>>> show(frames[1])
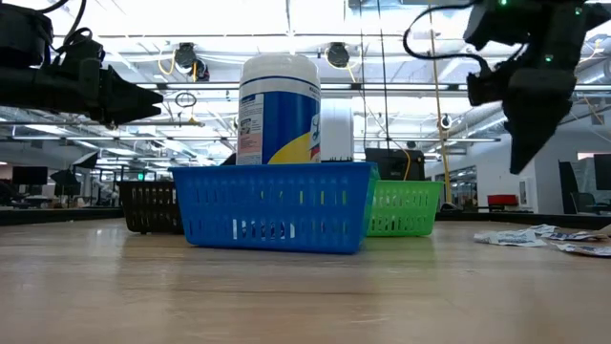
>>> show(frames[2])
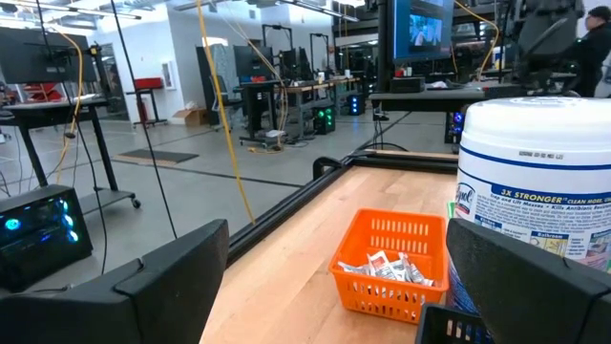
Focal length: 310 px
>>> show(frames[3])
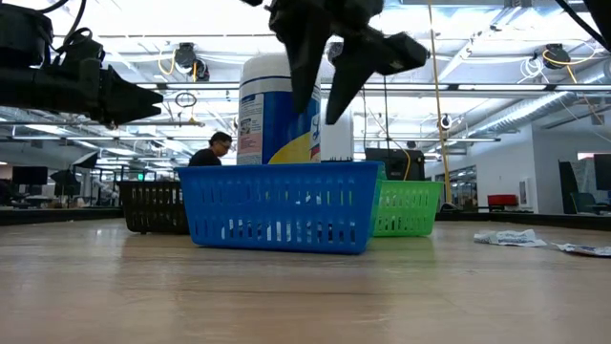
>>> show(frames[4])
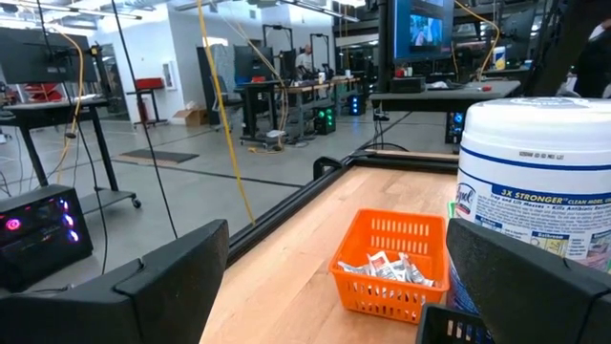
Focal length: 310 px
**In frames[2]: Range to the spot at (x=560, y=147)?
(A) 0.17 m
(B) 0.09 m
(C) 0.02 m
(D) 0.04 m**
A

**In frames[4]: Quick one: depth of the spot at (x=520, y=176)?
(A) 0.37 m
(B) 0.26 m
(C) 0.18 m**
C

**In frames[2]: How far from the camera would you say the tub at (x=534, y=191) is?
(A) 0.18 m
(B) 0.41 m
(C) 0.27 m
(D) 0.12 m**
A

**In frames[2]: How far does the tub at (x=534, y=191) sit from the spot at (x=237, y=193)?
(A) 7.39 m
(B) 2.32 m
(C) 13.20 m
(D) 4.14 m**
B

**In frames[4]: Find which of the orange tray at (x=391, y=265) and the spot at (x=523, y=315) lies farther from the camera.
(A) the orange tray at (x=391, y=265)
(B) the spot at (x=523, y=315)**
A

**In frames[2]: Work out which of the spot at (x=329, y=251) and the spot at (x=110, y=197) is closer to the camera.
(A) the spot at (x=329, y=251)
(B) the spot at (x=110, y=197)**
A

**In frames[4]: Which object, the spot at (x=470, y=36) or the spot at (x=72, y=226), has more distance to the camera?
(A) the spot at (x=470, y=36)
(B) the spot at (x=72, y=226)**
A

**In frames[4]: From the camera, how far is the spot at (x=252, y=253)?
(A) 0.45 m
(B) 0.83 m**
A

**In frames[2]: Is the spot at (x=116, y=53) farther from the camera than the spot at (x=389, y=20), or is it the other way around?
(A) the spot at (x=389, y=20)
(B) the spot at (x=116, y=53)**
B

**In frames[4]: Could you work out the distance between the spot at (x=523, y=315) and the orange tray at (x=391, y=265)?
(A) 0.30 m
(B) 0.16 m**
A

